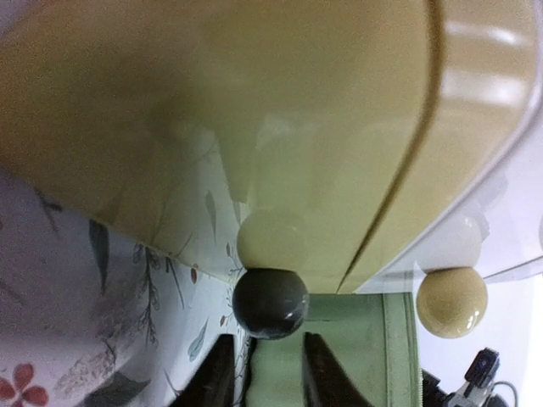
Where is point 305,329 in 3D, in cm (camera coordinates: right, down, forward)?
(2.7, 9.5, 19.7)

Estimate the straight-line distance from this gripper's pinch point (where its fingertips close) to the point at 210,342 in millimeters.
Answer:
57

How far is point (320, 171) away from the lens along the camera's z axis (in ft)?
0.14

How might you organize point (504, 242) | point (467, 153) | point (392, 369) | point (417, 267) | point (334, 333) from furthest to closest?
point (334, 333)
point (392, 369)
point (417, 267)
point (504, 242)
point (467, 153)

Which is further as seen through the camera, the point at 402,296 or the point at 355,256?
the point at 402,296

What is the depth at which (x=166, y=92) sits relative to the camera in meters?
0.03

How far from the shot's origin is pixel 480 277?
0.08 metres

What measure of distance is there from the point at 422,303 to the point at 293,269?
49 mm

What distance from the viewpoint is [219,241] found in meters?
0.08

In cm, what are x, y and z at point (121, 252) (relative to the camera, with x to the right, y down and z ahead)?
(-4.2, 1.5, 7.5)

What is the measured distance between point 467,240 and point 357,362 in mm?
150

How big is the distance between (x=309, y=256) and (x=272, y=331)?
1.10 inches

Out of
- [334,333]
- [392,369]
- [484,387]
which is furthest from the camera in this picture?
[484,387]

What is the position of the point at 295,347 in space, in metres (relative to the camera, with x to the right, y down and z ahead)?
(0.019, 0.106, 0.189)

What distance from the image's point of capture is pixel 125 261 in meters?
0.08

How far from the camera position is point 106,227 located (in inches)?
2.69

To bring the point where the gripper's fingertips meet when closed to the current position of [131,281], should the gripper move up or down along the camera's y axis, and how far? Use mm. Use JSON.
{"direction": "up", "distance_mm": 27}

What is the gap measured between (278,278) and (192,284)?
0.05 metres

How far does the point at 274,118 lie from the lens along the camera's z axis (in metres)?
0.03

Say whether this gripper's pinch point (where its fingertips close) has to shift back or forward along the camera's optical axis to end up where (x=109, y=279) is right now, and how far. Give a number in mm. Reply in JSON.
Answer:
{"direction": "back", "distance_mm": 26}

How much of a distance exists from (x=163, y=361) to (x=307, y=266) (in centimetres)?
6.4

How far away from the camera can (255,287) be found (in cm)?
9.1

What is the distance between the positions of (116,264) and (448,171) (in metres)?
0.08

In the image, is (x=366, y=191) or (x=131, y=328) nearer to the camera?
(x=366, y=191)

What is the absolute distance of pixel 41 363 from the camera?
0.04m

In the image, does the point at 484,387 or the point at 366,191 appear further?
the point at 484,387

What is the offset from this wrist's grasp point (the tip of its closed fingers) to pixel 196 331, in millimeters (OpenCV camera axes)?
(-34, 9, 28)
